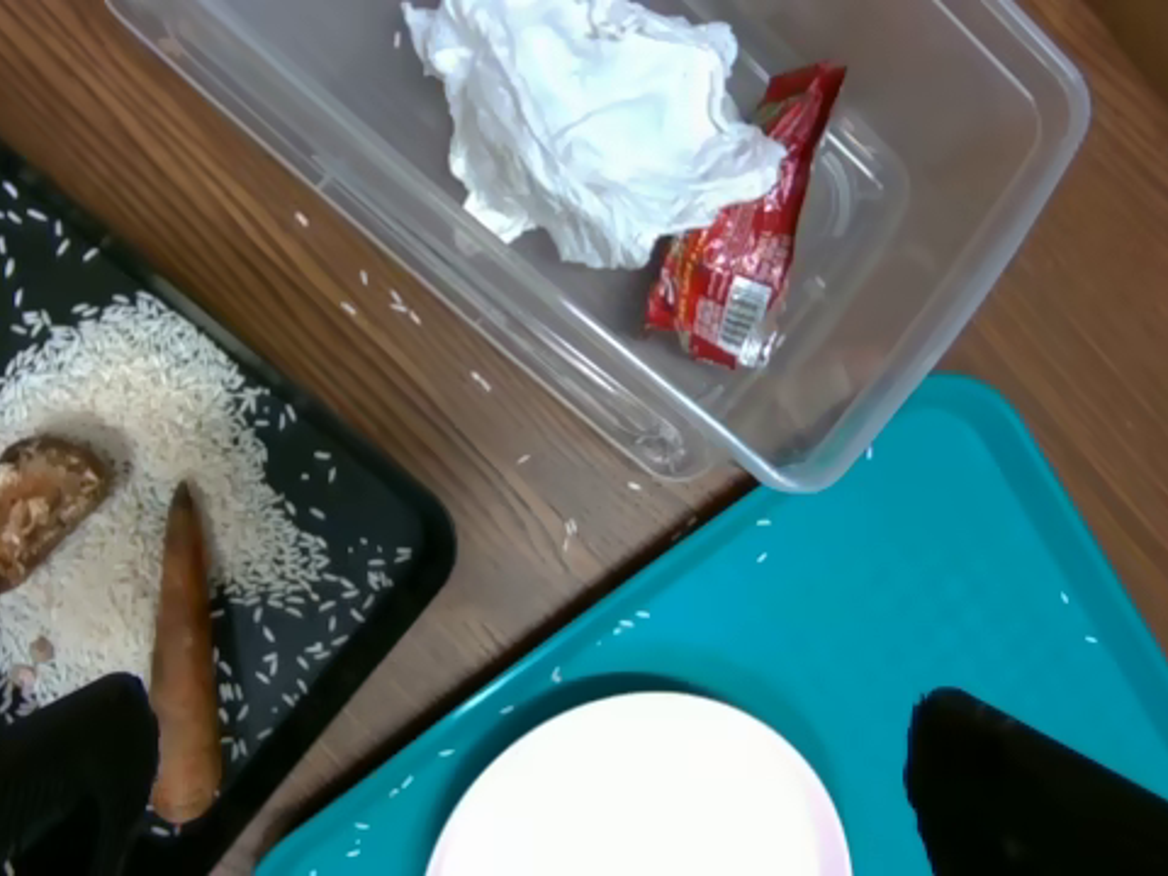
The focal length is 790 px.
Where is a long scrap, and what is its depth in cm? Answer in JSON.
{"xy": [186, 646], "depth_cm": 29.4}
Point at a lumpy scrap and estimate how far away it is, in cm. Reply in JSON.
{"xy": [18, 507], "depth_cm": 27.9}
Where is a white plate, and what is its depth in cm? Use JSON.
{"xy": [643, 792], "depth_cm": 33.9}
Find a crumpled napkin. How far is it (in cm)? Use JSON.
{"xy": [582, 122], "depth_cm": 30.0}
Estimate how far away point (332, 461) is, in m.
0.322
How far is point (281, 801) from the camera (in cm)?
31.8
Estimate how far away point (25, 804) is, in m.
0.072
